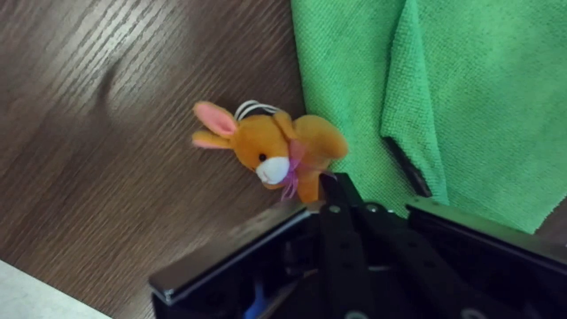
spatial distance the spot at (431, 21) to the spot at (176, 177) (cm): 17.5
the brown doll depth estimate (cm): 17.2
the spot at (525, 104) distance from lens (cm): 20.0
